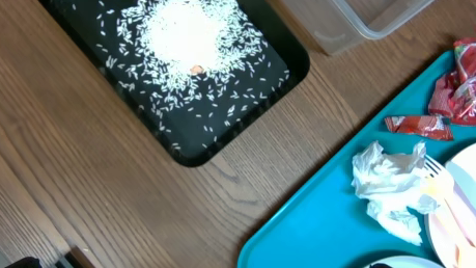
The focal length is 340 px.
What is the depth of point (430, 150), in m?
0.409
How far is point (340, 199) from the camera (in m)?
0.406
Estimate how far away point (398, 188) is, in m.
0.357
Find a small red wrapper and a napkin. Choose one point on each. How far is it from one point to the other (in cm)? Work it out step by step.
Small red wrapper: pixel (426, 126), depth ≈ 39.2 cm
Napkin: pixel (389, 175), depth ≈ 36.0 cm
Difference in the image plane ≈ 8.3 cm
Depth difference = 39.2 − 36.0 = 3.2 cm
Distance = √(difference in the image plane² + depth difference²) = √(8.3² + 3.2²) = 8.9 cm
